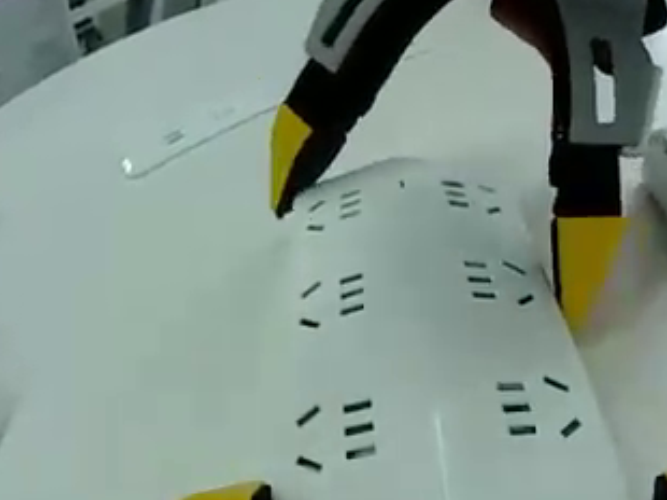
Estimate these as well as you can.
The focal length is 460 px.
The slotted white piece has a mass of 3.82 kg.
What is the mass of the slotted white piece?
The slotted white piece has a mass of 3.82 kg.
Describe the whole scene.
Black and grey gripper fingers with yellow tips reach down on either side of a curved white piece with rows of dark slots. It sits on a pale surface, and another white piece lies farther back on the left. Parts of more yellow tips show at the bottom edge.
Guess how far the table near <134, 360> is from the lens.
17.4 centimetres
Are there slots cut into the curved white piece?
Yes, the curved white piece has slots in it.
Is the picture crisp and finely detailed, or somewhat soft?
The picture is somewhat soft, with blurry edges and little fine detail.
